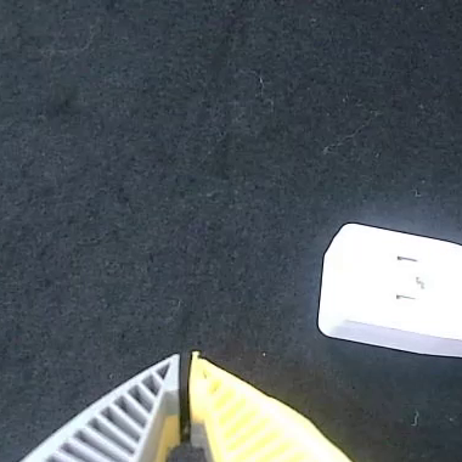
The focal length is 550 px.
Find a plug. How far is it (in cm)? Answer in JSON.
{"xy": [398, 291], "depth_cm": 15.0}
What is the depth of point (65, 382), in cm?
16.5
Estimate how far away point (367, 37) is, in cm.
21.1
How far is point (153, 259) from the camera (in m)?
0.179
